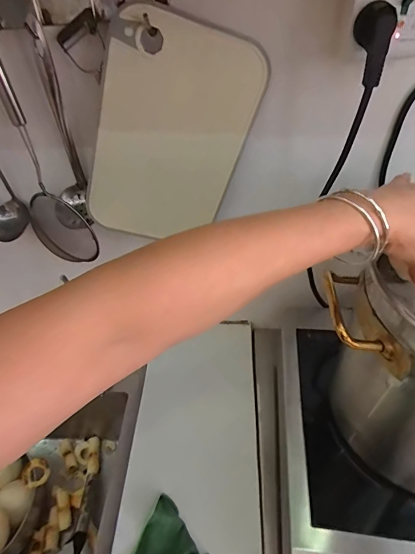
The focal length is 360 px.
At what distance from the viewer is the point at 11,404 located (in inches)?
6.80

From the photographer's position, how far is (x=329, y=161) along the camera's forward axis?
0.531m

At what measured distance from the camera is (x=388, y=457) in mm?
499

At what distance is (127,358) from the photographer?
226 mm

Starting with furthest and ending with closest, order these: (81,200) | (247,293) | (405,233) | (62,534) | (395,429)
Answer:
(62,534) > (81,200) > (395,429) > (405,233) > (247,293)

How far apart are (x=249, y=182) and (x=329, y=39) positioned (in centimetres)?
19.1

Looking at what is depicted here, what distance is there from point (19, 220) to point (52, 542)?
1.936 ft

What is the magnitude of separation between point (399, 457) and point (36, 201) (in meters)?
0.638

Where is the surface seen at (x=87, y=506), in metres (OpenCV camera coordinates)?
(-0.234, 0.446, 0.681)

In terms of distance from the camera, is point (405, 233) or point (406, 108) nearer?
point (405, 233)

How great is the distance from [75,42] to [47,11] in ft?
0.162

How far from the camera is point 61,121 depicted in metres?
0.536

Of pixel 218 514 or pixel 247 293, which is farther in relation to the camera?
pixel 218 514

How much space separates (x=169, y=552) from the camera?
47.4cm

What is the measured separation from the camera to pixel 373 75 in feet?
1.272

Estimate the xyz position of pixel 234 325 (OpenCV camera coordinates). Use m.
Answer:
(0.056, 0.102, 0.754)

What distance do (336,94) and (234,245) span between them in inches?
13.90

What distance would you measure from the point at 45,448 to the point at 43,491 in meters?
0.105

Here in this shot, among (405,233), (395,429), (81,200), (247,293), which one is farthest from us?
(81,200)

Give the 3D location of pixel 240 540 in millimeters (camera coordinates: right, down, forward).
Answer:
(52, 413, 560)

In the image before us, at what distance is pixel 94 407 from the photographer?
2.648ft

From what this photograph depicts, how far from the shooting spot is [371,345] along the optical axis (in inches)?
14.06

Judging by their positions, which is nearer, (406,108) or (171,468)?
(406,108)
